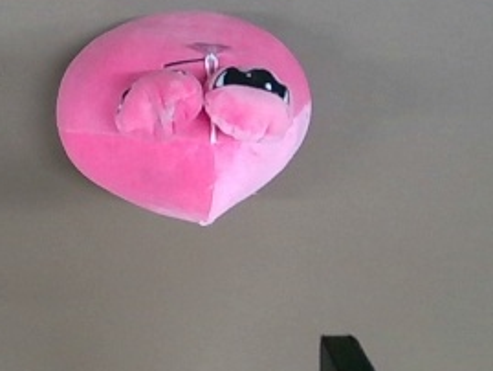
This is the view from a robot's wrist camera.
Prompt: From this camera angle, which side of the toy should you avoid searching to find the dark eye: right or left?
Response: left

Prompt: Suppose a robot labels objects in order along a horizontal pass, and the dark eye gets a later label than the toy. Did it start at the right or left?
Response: left

